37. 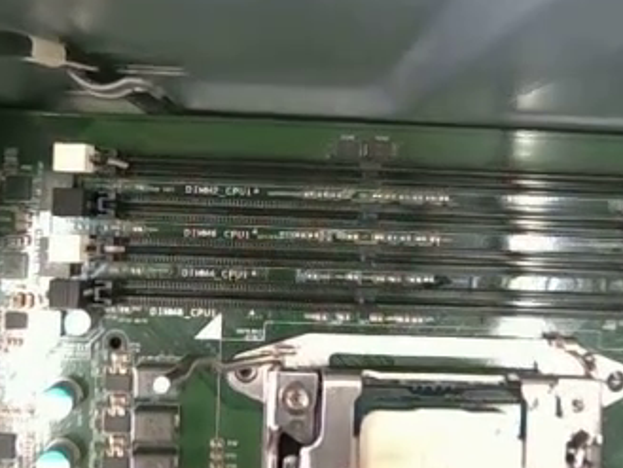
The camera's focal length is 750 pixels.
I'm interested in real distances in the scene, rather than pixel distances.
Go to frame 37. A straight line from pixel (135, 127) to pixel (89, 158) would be 0.8 inches long.
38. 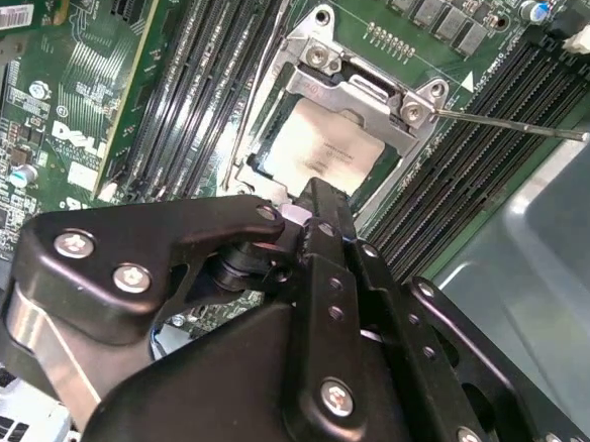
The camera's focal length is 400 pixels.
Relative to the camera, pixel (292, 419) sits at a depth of 2.4 inches.
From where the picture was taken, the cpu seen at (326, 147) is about 6.9 inches away.
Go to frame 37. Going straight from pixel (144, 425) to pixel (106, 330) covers 1.0 inches.
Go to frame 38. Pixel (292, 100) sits 6.7 inches from the camera.
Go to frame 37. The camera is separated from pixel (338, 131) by 7.5 inches.
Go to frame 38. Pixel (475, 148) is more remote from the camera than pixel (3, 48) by 1.9 inches.
